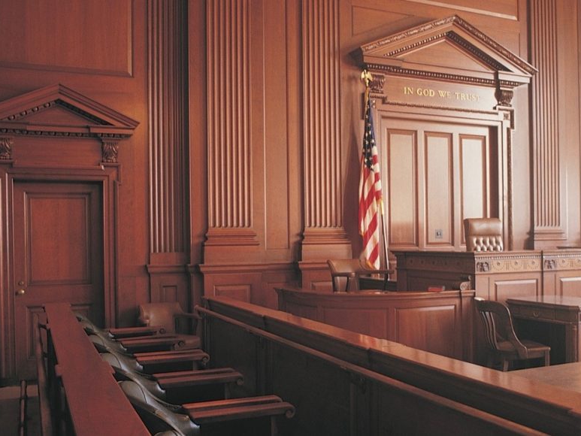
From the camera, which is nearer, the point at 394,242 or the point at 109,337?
the point at 109,337

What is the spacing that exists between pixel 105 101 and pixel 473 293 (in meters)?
4.32

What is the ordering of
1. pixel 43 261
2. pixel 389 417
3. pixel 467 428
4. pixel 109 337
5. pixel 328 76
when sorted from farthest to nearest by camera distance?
1. pixel 328 76
2. pixel 43 261
3. pixel 109 337
4. pixel 389 417
5. pixel 467 428

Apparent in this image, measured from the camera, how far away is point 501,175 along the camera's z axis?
900 cm

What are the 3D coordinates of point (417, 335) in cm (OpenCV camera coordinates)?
(116, 107, 570)

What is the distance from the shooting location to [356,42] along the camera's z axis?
813cm

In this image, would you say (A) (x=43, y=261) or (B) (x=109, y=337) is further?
(A) (x=43, y=261)

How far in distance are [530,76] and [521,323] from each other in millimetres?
4323

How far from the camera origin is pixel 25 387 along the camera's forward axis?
447cm

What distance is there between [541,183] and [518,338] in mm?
4001

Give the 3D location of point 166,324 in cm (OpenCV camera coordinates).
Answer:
(-129, 111, 669)

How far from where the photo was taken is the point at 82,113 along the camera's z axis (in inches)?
265

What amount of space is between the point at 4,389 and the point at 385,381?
510cm

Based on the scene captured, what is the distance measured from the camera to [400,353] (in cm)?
251

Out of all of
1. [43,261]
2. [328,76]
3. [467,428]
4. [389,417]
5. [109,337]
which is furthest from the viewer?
[328,76]

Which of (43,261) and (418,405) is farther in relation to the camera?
(43,261)

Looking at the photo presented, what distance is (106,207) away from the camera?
6887 mm

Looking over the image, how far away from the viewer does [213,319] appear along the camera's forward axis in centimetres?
504

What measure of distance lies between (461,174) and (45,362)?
20.7 feet

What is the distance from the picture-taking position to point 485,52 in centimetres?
872

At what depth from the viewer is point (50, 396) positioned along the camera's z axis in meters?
3.56

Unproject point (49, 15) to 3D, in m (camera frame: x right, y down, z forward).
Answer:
(-2.51, -2.12, 6.76)

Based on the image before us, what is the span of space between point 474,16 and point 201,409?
7.73 meters
